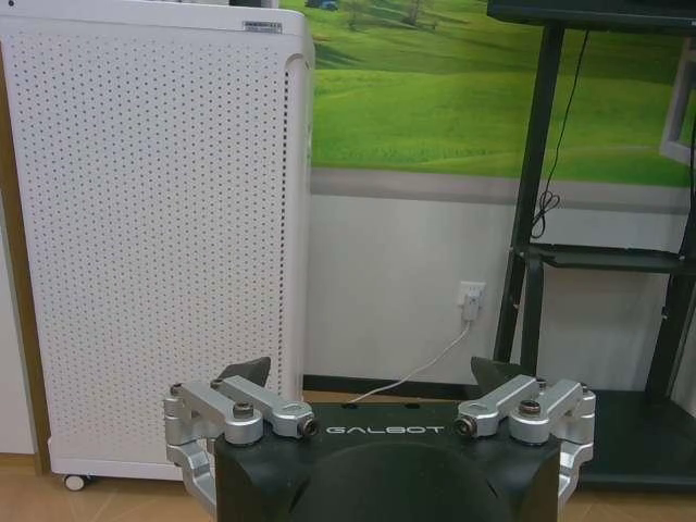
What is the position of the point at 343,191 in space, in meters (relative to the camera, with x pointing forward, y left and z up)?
(1.352, 0.020, 0.238)

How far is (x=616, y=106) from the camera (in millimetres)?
1265

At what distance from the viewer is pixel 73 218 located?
852 mm

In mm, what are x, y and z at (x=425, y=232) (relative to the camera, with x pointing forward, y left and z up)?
(1378, -246, 113)

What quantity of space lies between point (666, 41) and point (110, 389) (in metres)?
1.734

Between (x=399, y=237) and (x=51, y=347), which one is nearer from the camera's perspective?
(x=51, y=347)

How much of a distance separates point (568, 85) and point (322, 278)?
0.953 metres

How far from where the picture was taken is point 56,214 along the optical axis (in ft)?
2.793

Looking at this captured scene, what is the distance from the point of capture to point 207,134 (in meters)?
0.807

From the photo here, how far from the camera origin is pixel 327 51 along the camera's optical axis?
1249 millimetres

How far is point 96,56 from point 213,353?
2.023ft

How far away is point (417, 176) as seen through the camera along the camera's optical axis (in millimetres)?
1333

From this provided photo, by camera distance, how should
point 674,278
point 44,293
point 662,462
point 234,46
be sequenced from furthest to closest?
point 674,278 → point 662,462 → point 44,293 → point 234,46

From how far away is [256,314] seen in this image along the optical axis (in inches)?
35.31

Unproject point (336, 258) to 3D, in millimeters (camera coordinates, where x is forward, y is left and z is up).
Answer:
(1407, 42, 29)

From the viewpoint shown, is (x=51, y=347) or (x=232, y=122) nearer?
(x=232, y=122)

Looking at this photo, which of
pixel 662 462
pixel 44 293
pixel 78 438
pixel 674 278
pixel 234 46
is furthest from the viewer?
pixel 674 278

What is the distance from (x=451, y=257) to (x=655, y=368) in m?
0.744

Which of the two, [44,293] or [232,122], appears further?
[44,293]

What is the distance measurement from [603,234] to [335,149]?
898 millimetres

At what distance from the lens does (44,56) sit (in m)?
0.775

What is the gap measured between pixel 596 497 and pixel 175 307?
115.0 centimetres

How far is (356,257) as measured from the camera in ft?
4.610
